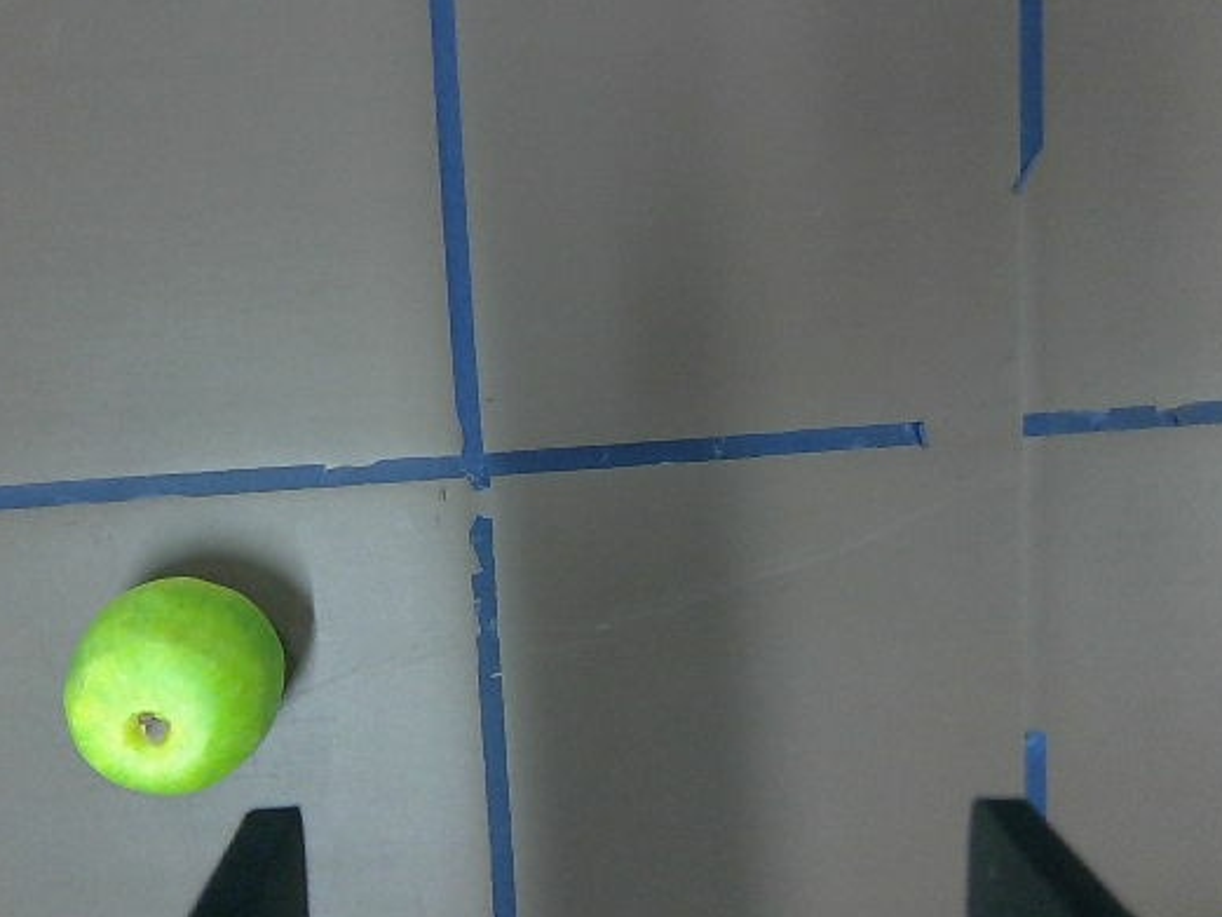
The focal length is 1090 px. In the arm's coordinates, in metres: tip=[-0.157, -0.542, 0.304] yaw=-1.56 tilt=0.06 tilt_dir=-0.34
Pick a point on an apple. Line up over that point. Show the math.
Apple: at (177, 667)
Spot straight below the gripper: (567, 527)
Gap right in the picture ≈ -0.147 m
Gap up in the picture ≈ -0.039 m
Picture right, in the arm's axes = (cos(yaw), sin(yaw)) = (cos(-1.56), sin(-1.56)) = (0.011, -1.000)
Picture up, in the arm's axes = (-sin(yaw), cos(yaw)) = (1.000, 0.011)
Move = gap right · picture right + gap up · picture up = -0.147 · (0.011, -1.000) + (-0.039) · (1.000, 0.011) = (-0.041, 0.147) m
Goal = tip + move = (-0.157, -0.542) + (-0.041, 0.147) = (-0.198, -0.395) m
Length of the move = √((-0.041)² + 0.147²) = 0.153 m
Lined up before moving (within 0.02 m)? 0.153 ≥ 0.02, so no
